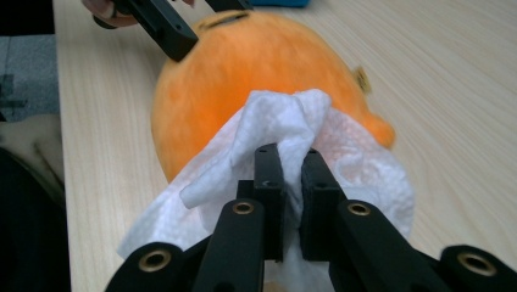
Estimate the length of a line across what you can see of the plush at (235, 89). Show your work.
Physical size ~ 10.7 cm
Edges: (154, 102), (350, 73)
Size in pixels = sqrt((350 - 154)**2 + (102 - 73)**2) = 198 px
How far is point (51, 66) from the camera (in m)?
1.215
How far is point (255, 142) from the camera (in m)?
0.094
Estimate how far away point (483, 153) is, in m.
0.216
